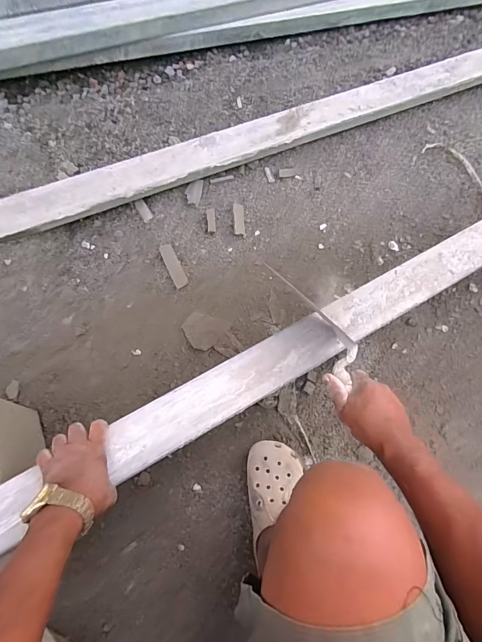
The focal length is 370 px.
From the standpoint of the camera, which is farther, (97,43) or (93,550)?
(97,43)

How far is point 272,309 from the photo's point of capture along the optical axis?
0.84 meters

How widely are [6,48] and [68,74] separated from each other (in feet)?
0.66

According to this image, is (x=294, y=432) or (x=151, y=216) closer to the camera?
(x=294, y=432)

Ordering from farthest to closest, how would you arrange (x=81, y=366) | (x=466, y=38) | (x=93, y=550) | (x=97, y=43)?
(x=466, y=38), (x=97, y=43), (x=81, y=366), (x=93, y=550)

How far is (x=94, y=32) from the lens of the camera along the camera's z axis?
2.731 ft

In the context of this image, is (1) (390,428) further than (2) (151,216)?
No

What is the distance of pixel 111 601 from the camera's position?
647 millimetres

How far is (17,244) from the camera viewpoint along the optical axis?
804 mm

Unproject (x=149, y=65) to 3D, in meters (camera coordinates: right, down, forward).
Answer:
(-0.246, -0.684, 0.989)

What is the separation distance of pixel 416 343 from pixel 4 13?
1.19 m

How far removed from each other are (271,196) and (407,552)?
0.83 metres

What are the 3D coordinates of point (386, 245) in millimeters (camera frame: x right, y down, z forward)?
(362, -188, 921)

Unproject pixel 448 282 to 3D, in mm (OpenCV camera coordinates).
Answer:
(381, -72, 681)

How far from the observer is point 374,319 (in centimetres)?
63.6

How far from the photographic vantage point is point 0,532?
1.584 ft

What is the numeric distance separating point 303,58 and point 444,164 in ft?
1.61

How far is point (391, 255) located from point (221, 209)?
43.5 cm

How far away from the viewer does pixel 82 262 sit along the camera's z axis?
0.86m

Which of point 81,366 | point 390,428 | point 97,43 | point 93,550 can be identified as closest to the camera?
point 390,428

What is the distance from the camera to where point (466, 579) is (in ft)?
1.07

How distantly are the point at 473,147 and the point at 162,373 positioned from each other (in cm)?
107.9

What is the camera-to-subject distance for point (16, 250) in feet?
2.64
